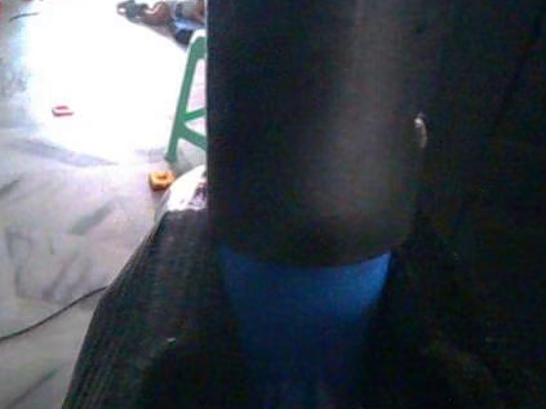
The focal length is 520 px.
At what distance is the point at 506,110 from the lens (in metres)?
0.64

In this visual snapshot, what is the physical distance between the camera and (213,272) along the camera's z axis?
67mm

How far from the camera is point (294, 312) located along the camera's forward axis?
0.06m

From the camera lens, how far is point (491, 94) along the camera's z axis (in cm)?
63.0

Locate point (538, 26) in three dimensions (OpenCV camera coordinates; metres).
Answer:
(0.290, -0.195, 0.583)

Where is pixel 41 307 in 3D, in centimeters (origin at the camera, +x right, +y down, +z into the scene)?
(-49.2, 21.9, 110.9)

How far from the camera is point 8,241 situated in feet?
4.11

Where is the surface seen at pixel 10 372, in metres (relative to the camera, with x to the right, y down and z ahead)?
(-0.488, 0.312, 0.974)

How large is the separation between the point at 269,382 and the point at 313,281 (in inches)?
0.60

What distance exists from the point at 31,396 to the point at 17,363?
0.276ft

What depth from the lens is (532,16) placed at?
0.58 metres

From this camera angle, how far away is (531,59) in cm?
60.3

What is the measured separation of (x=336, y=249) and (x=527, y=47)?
626 mm

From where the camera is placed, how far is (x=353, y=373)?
7.1 centimetres

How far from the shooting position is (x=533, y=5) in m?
0.57
